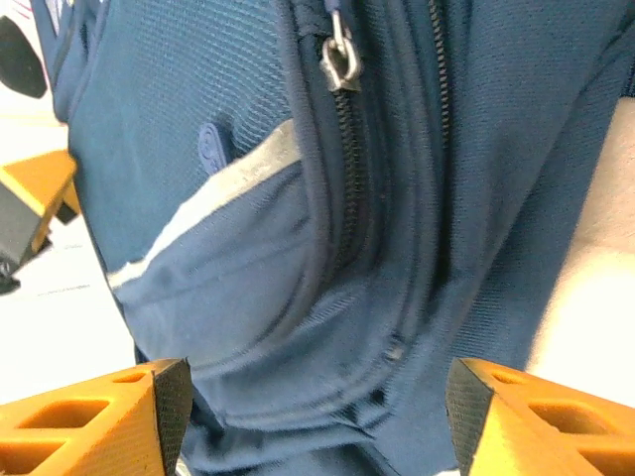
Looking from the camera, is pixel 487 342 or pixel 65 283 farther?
pixel 65 283

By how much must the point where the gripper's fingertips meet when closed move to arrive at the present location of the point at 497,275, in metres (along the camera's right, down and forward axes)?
(0.058, -0.023, 0.033)

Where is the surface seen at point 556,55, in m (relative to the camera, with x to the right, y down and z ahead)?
(0.059, -0.045, 0.096)

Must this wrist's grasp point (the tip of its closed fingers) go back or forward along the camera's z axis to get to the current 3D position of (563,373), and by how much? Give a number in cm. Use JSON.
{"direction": "forward", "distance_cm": 3.1}

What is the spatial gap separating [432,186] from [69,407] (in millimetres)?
101

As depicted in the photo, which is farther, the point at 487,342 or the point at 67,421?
the point at 487,342

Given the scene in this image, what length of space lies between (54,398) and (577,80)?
0.137 meters

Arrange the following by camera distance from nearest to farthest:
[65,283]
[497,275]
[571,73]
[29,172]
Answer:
[571,73] < [497,275] < [29,172] < [65,283]

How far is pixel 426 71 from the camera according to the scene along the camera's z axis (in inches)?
4.15

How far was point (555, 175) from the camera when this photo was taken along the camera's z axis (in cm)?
11.1

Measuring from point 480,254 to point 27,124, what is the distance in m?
0.786

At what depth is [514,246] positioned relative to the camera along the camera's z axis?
12.2 cm

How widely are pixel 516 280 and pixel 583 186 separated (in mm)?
34

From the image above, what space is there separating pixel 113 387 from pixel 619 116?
138 mm

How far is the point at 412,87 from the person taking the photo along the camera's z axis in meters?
0.105

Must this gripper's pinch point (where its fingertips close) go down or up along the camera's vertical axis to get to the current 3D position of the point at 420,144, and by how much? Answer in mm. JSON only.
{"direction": "up", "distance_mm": 62}

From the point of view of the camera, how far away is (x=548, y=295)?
0.121 m

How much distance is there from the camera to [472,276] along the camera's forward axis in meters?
0.120

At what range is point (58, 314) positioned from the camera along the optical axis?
681mm

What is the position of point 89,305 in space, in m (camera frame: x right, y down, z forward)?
(-0.425, 0.128, 0.713)

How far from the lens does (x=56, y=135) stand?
67.7cm

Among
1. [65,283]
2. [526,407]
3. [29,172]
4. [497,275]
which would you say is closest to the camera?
[526,407]

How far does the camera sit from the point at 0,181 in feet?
0.657

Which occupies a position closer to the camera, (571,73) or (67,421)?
(67,421)

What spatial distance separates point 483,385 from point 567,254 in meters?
0.064

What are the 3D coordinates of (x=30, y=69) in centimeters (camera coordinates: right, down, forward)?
(-34.9, -20.2, 46.4)

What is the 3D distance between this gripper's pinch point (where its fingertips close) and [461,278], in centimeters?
5.7
